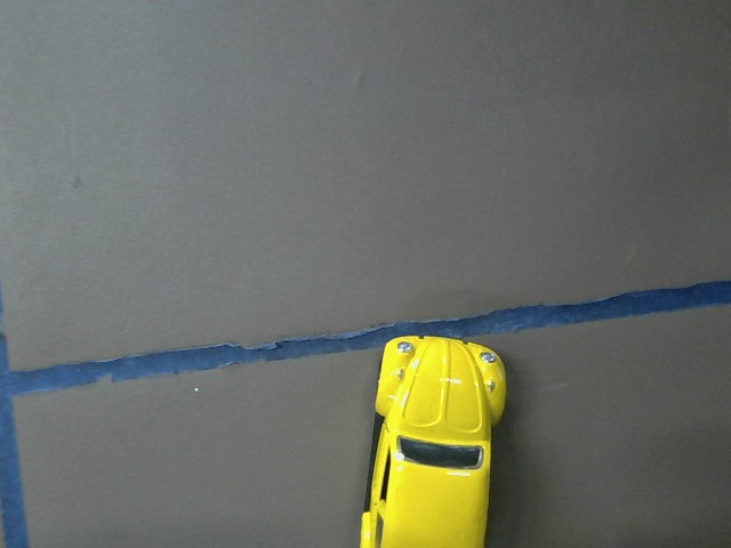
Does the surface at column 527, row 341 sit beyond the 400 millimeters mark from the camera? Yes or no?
No
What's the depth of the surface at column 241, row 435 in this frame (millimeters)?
From the lens, the surface at column 241, row 435 is about 215 millimeters away.
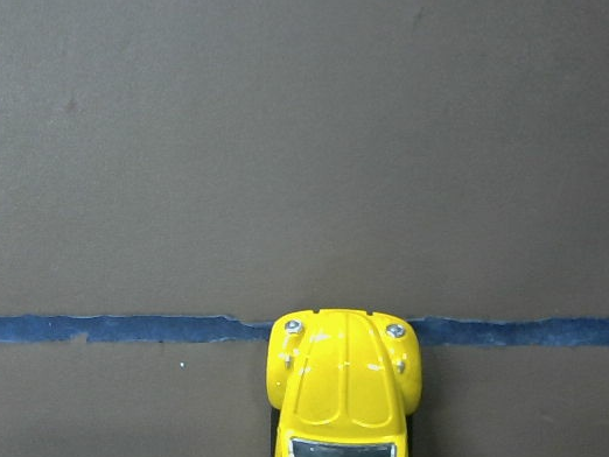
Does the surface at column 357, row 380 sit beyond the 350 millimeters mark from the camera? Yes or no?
No
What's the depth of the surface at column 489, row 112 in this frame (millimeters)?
From the lens, the surface at column 489, row 112 is about 183 millimeters away.
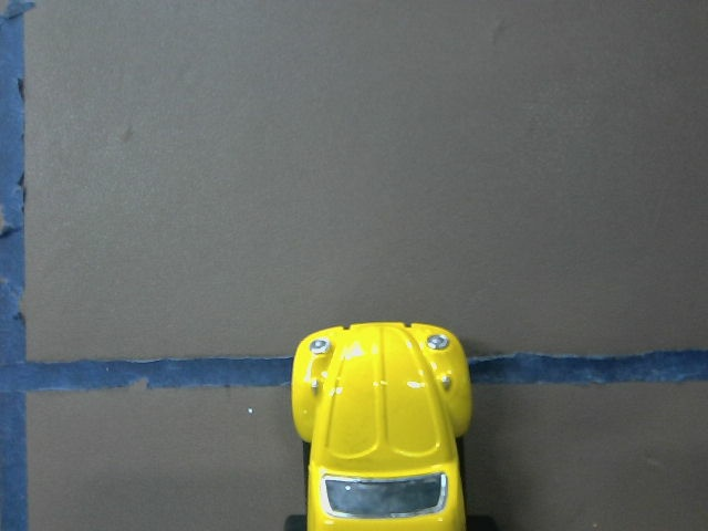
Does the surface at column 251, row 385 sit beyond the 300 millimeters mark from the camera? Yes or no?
No
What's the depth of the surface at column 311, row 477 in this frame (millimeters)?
From the lens, the surface at column 311, row 477 is about 115 millimeters away.
